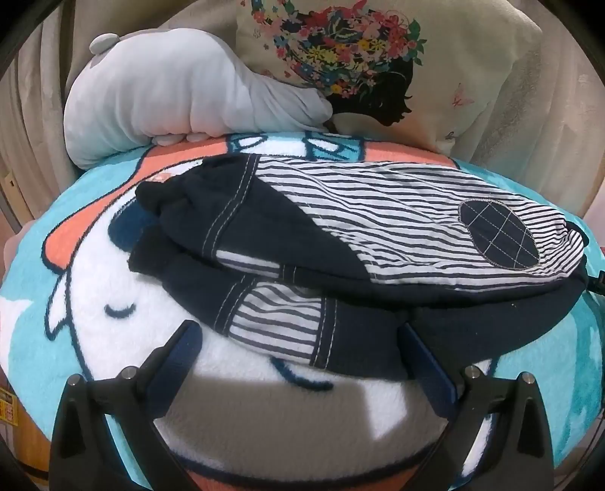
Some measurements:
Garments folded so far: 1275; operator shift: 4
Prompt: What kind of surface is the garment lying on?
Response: It is lying on a soft blanket printed with a cartoon face.

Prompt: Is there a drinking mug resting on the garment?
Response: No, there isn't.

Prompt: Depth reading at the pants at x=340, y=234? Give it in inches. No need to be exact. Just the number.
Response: 5

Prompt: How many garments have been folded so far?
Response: 1275 garments

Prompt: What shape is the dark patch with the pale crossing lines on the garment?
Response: The patch is oval.

